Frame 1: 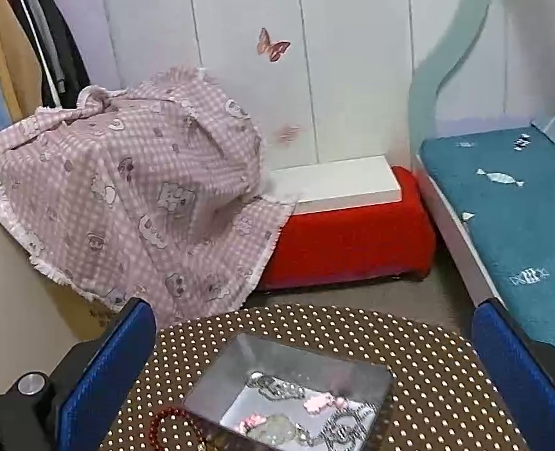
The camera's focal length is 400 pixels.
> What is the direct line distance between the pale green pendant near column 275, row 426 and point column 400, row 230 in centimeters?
108.0 cm
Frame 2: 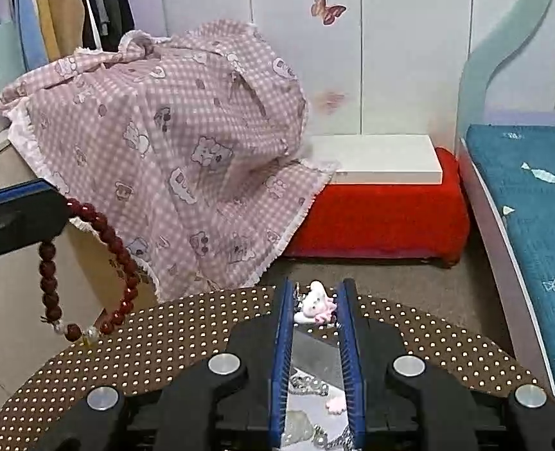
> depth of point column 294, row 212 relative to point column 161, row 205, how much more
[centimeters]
41.5 cm
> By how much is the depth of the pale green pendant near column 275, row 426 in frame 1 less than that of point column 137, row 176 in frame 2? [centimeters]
51.7 cm
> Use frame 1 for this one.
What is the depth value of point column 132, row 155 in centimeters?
86.3 cm
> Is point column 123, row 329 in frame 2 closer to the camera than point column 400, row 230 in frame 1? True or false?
true
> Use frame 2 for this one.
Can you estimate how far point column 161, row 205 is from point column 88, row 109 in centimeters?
27.2 cm
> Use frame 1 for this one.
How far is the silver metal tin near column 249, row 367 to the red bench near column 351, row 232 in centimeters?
98.8 cm
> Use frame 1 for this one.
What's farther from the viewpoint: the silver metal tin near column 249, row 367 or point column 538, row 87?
point column 538, row 87
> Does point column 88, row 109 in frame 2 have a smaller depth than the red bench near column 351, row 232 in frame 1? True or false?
true
